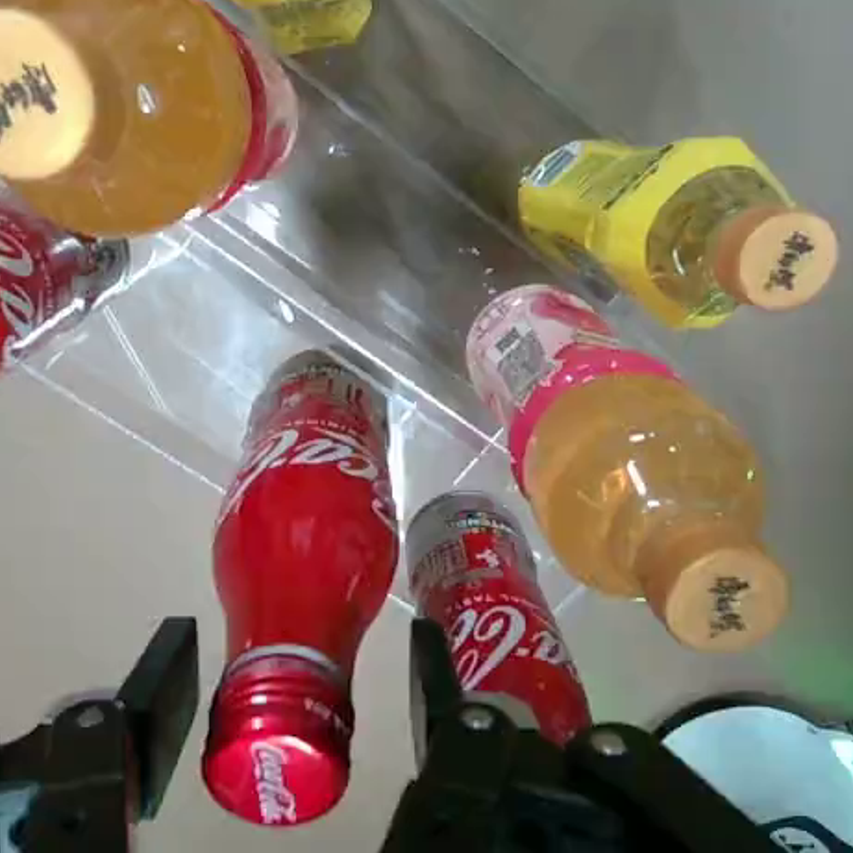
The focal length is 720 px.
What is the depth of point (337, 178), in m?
0.413
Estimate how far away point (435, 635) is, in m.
0.136
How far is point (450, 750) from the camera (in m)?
0.098
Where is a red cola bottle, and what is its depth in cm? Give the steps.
Position in the image: (306, 546)
Edge pixels: (215, 573), (380, 606)
Span in pixels = √((380 − 215)² + (606 − 573)²) = 168 px
True span ≈ 4.1 cm
Depth = focal length × true span / span in pixels = 720 × 4.1 / 168 = 17.6 cm
